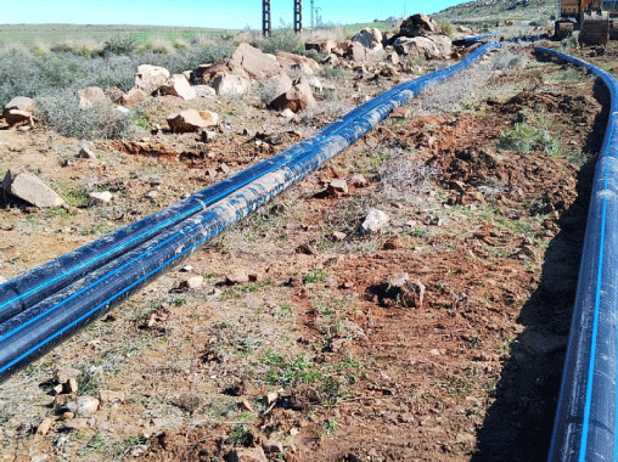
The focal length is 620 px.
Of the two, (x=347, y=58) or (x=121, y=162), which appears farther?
(x=347, y=58)

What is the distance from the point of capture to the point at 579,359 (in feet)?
9.37

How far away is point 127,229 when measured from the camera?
472 centimetres

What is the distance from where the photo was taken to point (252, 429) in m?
3.07

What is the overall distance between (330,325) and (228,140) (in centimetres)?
534

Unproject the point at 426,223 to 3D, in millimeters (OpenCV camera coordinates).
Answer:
(1083, -73, 5653)

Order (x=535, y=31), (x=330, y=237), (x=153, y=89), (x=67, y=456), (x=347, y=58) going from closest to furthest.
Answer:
1. (x=67, y=456)
2. (x=330, y=237)
3. (x=153, y=89)
4. (x=347, y=58)
5. (x=535, y=31)

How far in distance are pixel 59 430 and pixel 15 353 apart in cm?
44

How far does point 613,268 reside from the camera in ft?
12.6

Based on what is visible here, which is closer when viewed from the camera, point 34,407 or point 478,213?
point 34,407

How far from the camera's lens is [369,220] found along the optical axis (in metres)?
5.52

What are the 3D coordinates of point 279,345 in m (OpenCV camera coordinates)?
(-0.18, 0.70, 3.86)

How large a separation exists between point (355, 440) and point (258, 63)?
452 inches

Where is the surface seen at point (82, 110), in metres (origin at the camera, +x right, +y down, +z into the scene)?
(-3.06, -1.65, 8.65)

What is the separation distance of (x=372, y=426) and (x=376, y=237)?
248cm

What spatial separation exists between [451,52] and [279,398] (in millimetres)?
22191

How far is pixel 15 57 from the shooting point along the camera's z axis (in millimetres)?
15024

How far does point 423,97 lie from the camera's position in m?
11.5

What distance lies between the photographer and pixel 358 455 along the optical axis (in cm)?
290

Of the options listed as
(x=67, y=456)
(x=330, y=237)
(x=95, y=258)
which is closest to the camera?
(x=67, y=456)

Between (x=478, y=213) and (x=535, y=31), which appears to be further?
(x=535, y=31)

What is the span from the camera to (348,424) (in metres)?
3.12

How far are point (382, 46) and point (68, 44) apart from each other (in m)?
11.9
